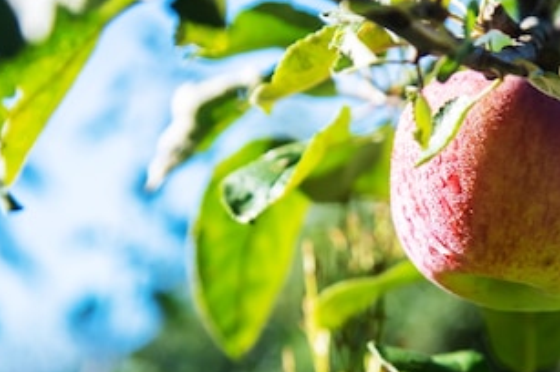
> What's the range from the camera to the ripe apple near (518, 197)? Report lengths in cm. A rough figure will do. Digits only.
54
